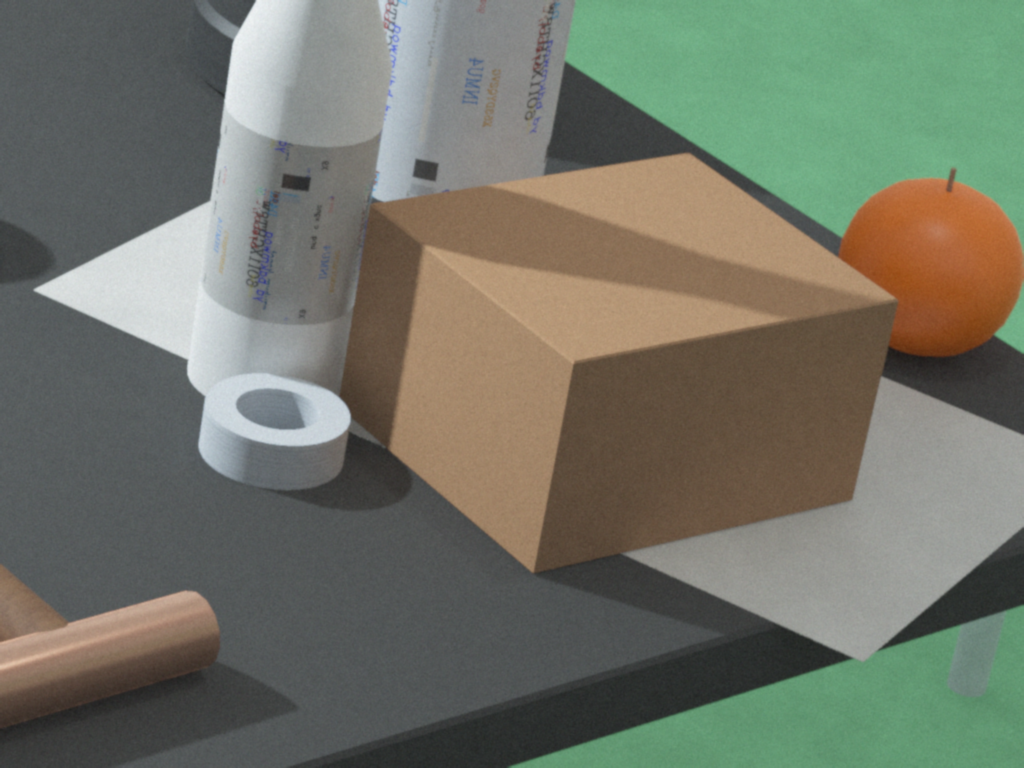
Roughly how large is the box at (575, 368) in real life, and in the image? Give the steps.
Real span: about 21.2 cm
Opposite edges: (346, 405), (894, 317)
Span in the image = sqrt((894 - 346)^2 + (405 - 317)^2) = 555 px
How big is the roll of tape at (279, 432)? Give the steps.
Real span: about 5.4 cm
Opposite edges: (202, 421), (345, 442)
Span in the image = sqrt((345 - 202)^2 + (442 - 421)^2) = 145 px
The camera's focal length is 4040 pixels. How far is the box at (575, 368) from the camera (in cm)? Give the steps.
Distance from the camera = focal length * real span / span in the image = 4040 * 21.2 / 555 = 154.3 cm
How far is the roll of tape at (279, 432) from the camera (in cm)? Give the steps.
Distance from the camera = focal length * real span / span in the image = 4040 * 5.4 / 145 = 150.5 cm
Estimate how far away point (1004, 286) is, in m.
1.654
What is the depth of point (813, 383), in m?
1.515
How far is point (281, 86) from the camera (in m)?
1.484
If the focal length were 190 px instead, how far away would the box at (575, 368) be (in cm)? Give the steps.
Distance from the camera = focal length * real span / span in the image = 190 * 21.2 / 555 = 7.3 cm
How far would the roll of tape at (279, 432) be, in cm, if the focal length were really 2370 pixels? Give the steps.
Distance from the camera = focal length * real span / span in the image = 2370 * 5.4 / 145 = 88.3 cm
